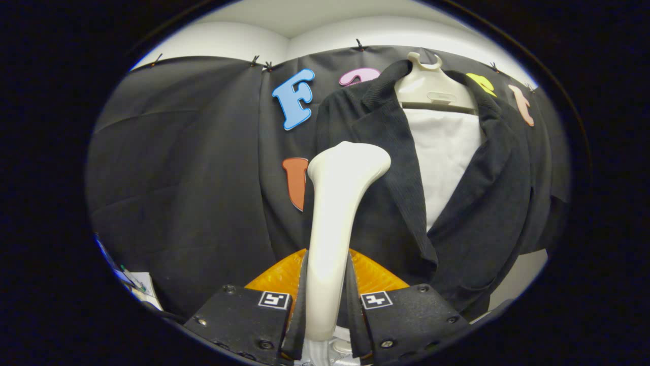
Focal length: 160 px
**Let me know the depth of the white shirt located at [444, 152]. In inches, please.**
6.7 inches or so.

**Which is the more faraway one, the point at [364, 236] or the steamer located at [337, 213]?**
The point at [364, 236] is the more distant one.

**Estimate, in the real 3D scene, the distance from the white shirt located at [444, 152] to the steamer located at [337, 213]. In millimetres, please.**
I get 168 millimetres.

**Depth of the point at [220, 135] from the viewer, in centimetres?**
The point at [220, 135] sits about 59.0 centimetres away.

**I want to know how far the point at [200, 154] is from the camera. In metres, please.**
Maybe 0.530 metres.

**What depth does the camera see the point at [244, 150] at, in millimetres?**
That's 704 millimetres.

